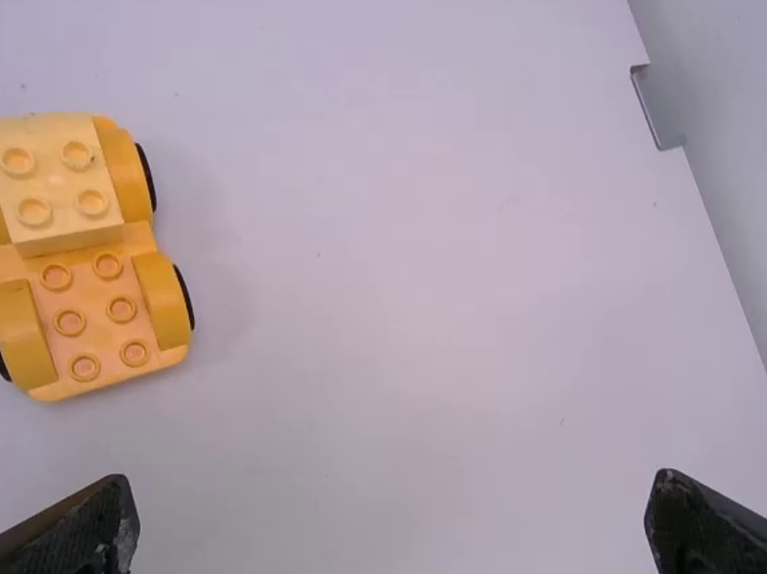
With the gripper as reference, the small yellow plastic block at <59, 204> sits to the left.
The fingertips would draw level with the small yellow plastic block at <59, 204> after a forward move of 3.5 inches.
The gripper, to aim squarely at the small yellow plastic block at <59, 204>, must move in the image up.
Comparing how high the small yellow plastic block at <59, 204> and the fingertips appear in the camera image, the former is higher.
